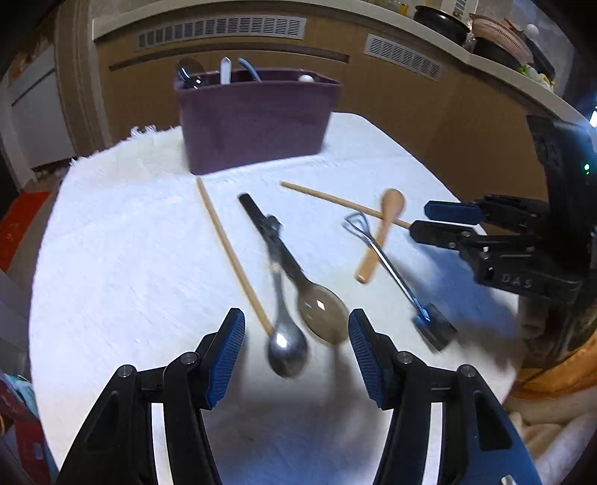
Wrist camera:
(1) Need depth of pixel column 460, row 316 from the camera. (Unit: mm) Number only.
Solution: 181
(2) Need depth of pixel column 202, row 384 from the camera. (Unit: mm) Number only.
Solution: 66
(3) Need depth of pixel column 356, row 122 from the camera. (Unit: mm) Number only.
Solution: 401
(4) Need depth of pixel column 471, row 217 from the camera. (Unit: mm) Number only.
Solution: 156
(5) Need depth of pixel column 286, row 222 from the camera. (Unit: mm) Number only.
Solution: 213
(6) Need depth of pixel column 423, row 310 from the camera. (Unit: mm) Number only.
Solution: 177
